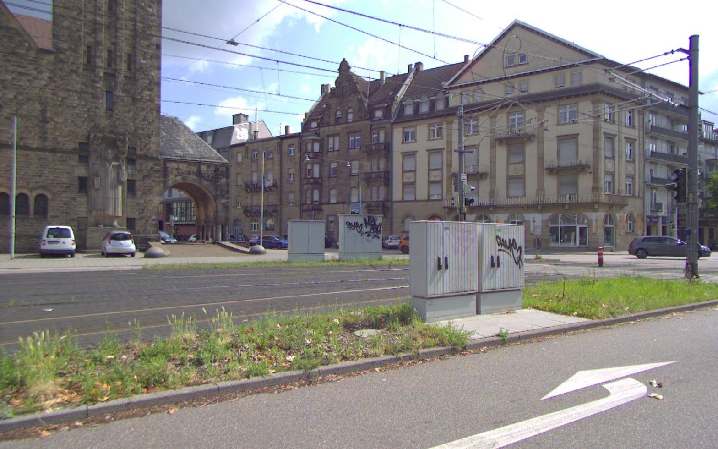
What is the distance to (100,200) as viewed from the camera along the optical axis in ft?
100

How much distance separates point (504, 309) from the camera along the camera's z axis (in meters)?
7.52

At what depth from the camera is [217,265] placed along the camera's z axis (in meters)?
15.9

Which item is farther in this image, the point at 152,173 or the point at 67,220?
the point at 152,173

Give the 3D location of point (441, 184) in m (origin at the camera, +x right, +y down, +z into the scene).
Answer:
(9.79, -4.59, 54.92)

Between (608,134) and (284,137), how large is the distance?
4209 centimetres

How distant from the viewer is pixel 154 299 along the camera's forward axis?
8091 mm

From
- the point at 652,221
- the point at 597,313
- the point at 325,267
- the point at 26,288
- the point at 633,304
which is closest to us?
the point at 597,313

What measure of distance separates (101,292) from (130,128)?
27.1 meters

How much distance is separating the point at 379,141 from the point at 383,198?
6.95 metres

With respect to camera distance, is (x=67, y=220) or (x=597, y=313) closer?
(x=597, y=313)

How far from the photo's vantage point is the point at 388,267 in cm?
1619

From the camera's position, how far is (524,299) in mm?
8215

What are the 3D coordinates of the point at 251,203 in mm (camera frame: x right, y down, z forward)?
(-17299, -3203, 71064)

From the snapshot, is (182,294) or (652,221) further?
(652,221)

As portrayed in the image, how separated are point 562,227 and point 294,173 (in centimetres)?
3628

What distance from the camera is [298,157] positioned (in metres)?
66.4

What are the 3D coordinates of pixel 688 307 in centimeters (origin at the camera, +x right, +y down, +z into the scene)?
(597, 145, 856)

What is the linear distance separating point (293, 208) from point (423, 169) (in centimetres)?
2102

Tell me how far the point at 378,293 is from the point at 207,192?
30.0 m

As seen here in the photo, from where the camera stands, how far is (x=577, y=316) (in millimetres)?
7107

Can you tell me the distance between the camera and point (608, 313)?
7326mm

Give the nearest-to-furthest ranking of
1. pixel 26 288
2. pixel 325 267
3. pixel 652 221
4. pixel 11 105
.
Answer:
pixel 26 288, pixel 325 267, pixel 11 105, pixel 652 221
